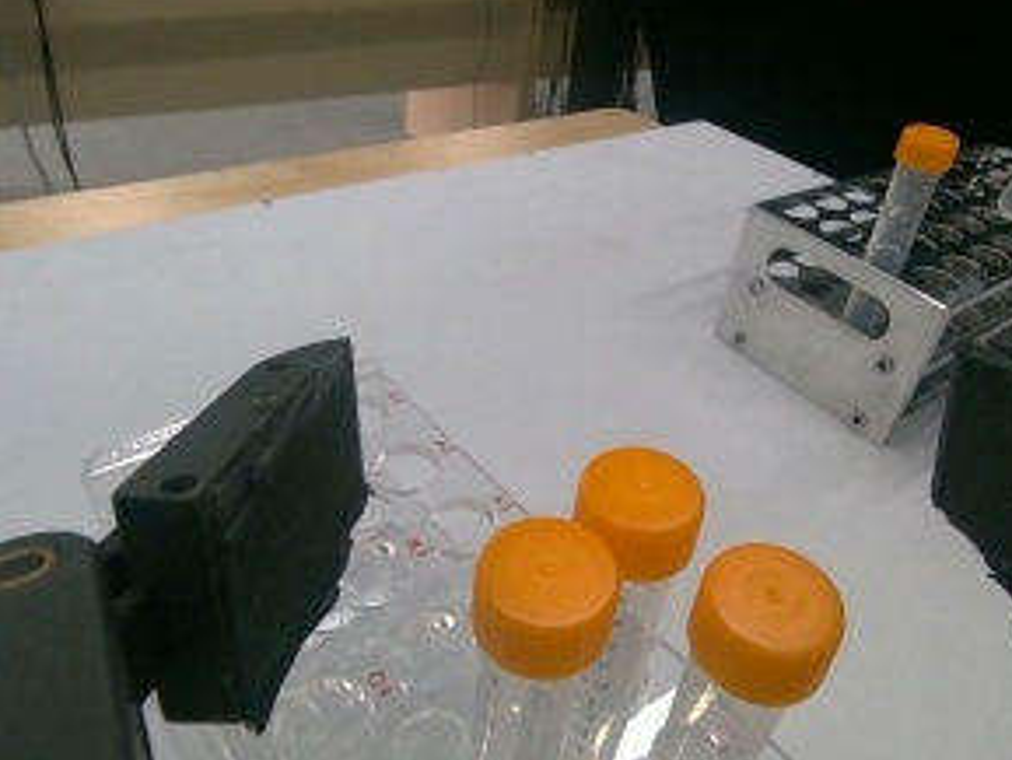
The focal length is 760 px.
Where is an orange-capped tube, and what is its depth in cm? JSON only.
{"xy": [768, 604], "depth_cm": 10.7}
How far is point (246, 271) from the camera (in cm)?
38.5
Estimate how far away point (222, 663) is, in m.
0.068
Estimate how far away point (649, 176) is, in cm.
56.3
